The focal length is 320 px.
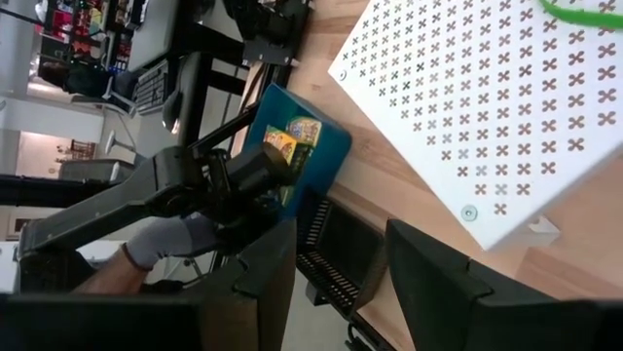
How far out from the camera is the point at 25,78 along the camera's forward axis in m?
3.85

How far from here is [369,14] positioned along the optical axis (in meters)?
0.28

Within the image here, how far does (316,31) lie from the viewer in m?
0.58

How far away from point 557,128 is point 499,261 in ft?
0.60

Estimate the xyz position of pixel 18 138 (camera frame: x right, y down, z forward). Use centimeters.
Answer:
(-355.2, -46.7, 383.8)

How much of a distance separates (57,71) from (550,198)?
177.07 inches

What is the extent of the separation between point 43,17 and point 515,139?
4875mm

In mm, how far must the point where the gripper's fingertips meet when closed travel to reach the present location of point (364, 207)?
339

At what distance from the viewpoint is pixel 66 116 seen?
4.02 m

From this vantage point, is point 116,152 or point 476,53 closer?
point 476,53

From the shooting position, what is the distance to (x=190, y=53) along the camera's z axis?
92.1 centimetres

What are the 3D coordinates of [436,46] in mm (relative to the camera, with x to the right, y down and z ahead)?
(88, -92, 223)

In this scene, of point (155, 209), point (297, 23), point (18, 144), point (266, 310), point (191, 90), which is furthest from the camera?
point (18, 144)

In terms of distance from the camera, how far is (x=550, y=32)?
0.17 meters

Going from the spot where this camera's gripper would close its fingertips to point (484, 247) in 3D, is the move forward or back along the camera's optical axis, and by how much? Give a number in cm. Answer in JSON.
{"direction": "forward", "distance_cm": 7.4}

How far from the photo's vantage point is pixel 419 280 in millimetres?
80

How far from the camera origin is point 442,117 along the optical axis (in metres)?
0.21

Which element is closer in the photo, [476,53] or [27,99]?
[476,53]

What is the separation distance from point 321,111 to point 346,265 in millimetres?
239

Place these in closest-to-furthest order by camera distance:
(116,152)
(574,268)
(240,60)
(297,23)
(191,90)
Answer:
1. (574,268)
2. (297,23)
3. (191,90)
4. (240,60)
5. (116,152)

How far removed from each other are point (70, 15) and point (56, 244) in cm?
435.0

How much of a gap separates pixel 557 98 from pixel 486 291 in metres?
0.15

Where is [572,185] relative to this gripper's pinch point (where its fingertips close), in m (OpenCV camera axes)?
(0.121, -0.014, 0.049)

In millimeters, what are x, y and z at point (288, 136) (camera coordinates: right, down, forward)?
(-34, -61, 485)

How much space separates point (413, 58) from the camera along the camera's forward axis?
0.24 metres

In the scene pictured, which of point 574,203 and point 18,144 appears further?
point 18,144

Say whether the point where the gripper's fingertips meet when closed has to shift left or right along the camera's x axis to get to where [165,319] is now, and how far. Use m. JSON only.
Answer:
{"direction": "left", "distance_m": 0.027}
